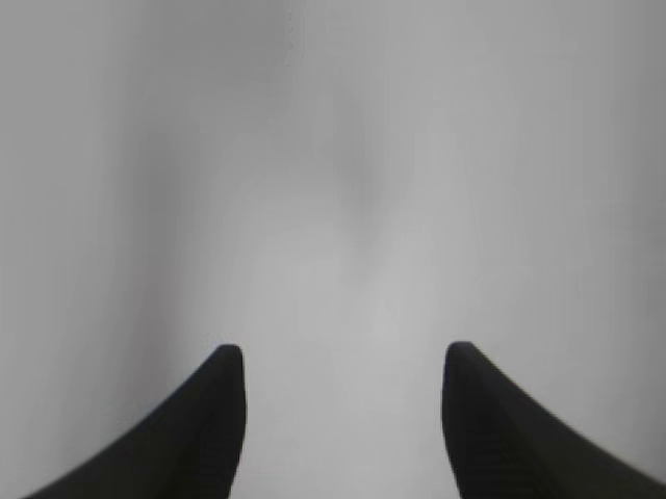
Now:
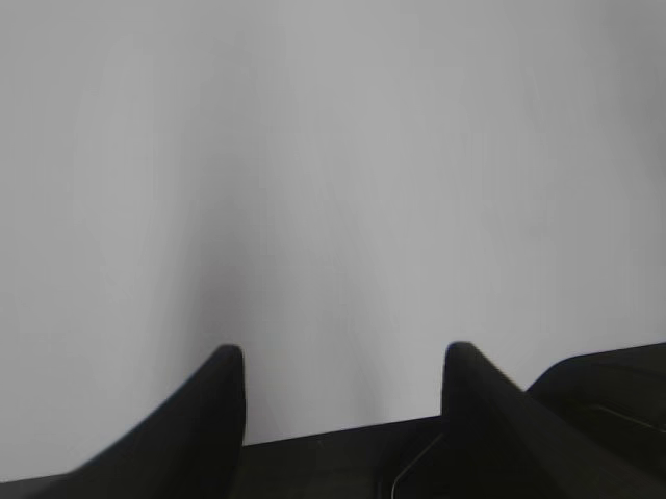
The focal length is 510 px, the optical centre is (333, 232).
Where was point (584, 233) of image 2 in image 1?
[528, 362]
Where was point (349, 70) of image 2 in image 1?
[279, 104]
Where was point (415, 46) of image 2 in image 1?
[376, 80]
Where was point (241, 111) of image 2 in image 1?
[128, 147]
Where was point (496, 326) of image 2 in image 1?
[406, 450]
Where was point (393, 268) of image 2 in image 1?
[304, 375]
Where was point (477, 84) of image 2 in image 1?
[447, 152]
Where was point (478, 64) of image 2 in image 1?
[455, 123]
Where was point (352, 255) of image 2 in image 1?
[257, 354]
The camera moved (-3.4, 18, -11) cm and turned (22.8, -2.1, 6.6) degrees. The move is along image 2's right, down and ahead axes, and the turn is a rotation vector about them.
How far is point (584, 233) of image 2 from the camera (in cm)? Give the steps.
Match in image 1: (528, 362)
Lens distortion: small
Without the rotation = (528, 362) rotated by (-22.8, 2.1, -6.6) degrees = (623, 589)
Parallax in y = 589 − 233 = 356 px
Pixels from centre = 589 − 232 = 357 px
Depth = (focal length × move down − pixels from centre × move ahead) / parallax = (510 × 18 − 357 × (-11)) / 356 = (9180 − (-3927)) / 356 = 13107 / 356 = 36.8 cm
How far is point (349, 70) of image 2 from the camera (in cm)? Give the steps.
Match in image 1: (279, 104)
Lens distortion: small
Without the rotation = (279, 104) rotated by (-22.8, 2.1, -6.6) degrees = (296, 316)
Parallax in y = 316 − 70 = 246 px
Pixels from centre = 316 − 232 = 84 px
Depth = (focal length × move down − pixels from centre × move ahead) / parallax = (510 × 18 − 84 × (-11)) / 246 = (9180 − (-924)) / 246 = 10104 / 246 = 41.1 cm
